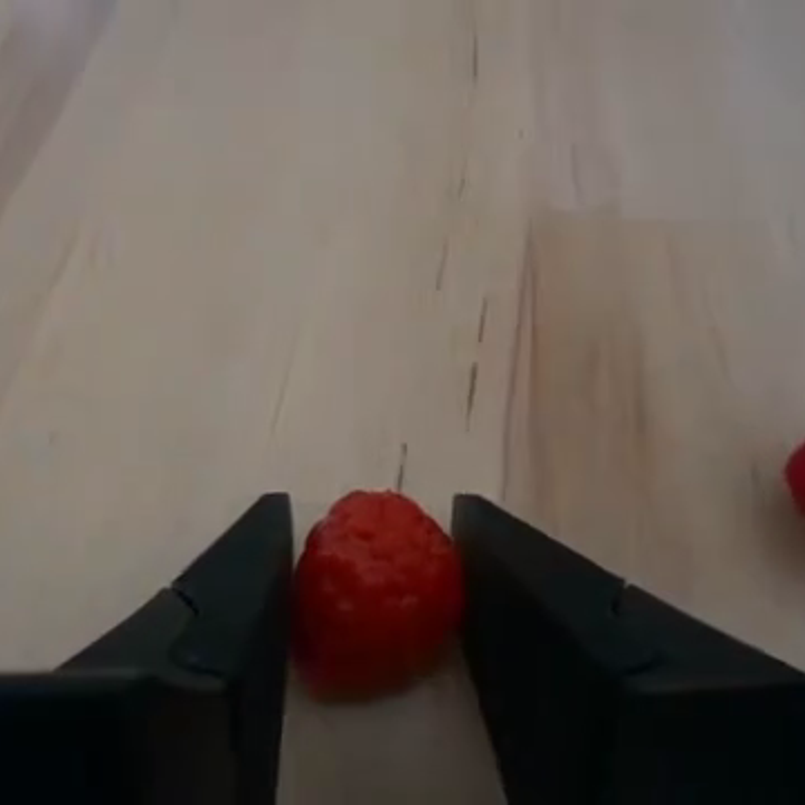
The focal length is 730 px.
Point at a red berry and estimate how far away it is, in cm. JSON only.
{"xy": [379, 591], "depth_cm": 9.1}
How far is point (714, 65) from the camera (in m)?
0.17
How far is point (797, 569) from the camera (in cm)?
10.8
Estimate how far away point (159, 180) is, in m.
0.16
